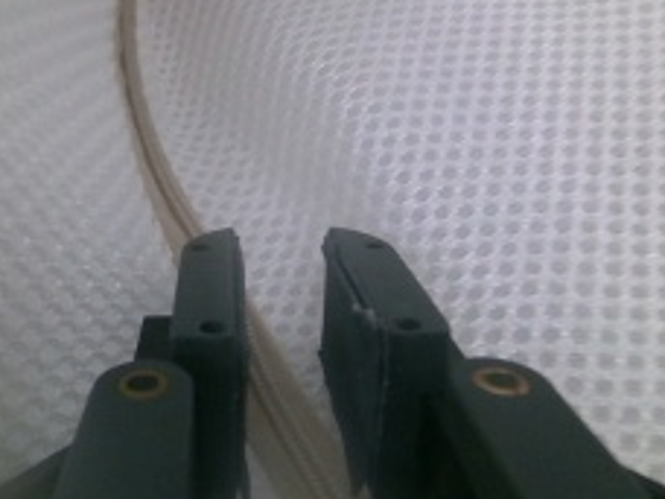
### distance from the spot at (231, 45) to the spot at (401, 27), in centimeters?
roughly 4.4 cm

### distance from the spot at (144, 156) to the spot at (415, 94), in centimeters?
roughly 6.5 cm

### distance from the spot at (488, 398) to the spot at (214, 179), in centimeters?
roughly 9.8 cm

